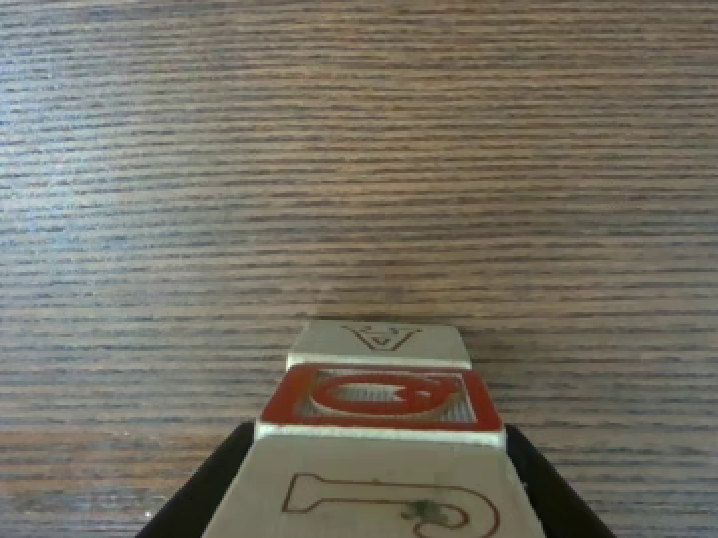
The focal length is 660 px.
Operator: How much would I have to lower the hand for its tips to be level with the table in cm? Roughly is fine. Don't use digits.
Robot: Four centimetres
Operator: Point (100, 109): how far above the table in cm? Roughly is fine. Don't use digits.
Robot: Zero centimetres
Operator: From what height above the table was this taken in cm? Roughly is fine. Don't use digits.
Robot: Fourteen centimetres
